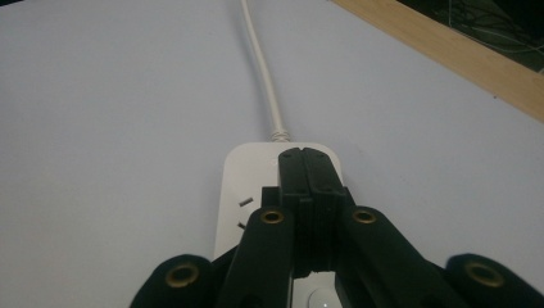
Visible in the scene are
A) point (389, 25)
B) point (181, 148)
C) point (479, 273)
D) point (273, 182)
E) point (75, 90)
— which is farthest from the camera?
point (389, 25)

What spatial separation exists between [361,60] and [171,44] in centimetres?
18.7

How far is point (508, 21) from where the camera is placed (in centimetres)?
149.0

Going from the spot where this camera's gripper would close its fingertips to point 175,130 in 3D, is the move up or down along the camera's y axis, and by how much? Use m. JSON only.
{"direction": "up", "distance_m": 0.025}

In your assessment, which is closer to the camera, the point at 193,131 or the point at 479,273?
the point at 479,273

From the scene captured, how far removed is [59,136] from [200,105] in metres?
0.11

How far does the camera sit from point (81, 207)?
0.18 meters

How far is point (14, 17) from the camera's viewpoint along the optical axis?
11.49 inches

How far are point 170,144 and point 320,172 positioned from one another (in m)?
0.15

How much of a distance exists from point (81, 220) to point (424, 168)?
23.4cm

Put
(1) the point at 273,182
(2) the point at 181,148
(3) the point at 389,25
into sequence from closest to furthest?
(1) the point at 273,182, (2) the point at 181,148, (3) the point at 389,25

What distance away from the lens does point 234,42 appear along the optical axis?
0.28 metres

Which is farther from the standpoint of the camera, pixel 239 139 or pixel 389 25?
pixel 389 25

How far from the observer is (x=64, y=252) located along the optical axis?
6.42 inches

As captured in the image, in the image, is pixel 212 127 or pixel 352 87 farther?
pixel 352 87

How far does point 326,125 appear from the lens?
22.2cm

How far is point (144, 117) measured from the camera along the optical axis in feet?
0.73

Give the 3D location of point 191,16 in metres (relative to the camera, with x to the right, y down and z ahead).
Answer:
(-0.087, -0.151, 0.304)

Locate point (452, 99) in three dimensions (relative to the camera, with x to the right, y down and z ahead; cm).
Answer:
(15.9, -4.8, 24.4)

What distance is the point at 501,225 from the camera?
0.18m

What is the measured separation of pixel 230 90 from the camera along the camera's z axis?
0.24m

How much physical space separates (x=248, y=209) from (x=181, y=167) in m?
0.07

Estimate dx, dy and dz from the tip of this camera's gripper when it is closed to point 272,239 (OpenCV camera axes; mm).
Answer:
(-9, 13, -50)

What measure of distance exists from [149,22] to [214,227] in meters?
0.24

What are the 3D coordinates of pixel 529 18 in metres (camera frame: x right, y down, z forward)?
(1.282, -0.673, 1.386)

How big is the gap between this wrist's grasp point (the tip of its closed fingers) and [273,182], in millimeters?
46

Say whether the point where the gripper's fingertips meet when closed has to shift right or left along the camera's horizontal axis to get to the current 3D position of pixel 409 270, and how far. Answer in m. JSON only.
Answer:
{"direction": "right", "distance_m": 0.018}
